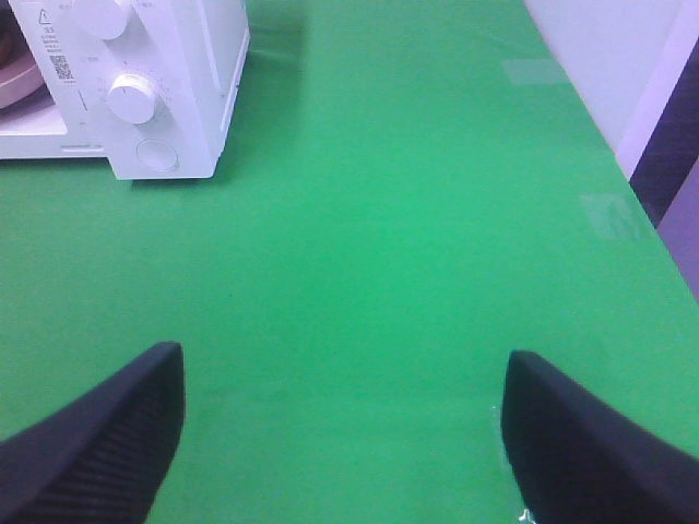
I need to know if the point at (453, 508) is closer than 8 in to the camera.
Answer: no
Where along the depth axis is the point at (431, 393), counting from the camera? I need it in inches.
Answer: ~14.7 in
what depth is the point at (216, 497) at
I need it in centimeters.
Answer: ~32.9 cm
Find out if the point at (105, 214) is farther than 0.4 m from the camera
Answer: yes
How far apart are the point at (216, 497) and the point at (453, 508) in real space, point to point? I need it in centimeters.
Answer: ~14.1 cm
